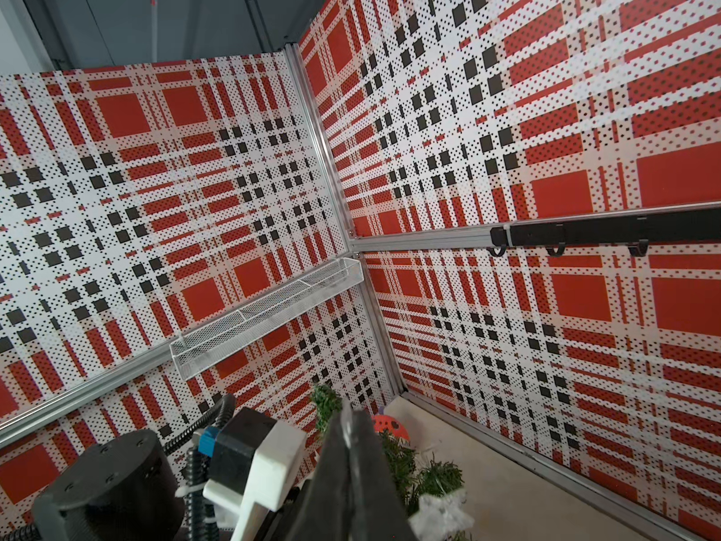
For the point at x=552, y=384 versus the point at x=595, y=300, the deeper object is the point at x=552, y=384.
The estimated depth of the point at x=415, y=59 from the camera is 51.2 centimetres.
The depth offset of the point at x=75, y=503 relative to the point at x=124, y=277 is -40.1 centimetres.
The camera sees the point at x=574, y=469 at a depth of 62.1 centimetres.
